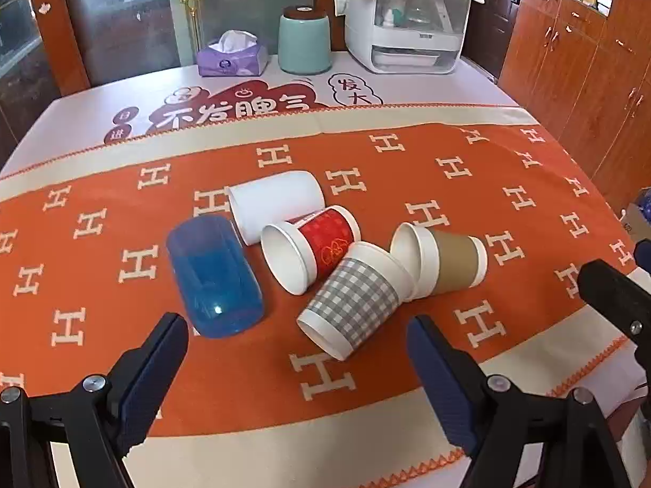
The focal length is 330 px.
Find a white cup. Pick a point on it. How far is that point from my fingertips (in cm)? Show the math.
Where the fingertips would meet: pixel (297, 310), depth ≈ 13.1 cm
White cup: pixel (284, 196), depth ≈ 33.9 cm
Forward = object depth − fingertip depth = 33.9 − 13.1 = 20.8 cm
Right of the fingertips ≈ -1.4 cm
Down from the fingertips ≈ -6.4 cm
Distance = √(forward² + right² + down²) = √(20.8² + (-1.4)² + (-6.4)²) = 21.8 cm
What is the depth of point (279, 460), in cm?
22.0
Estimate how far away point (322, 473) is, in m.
0.213
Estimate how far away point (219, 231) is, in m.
0.304
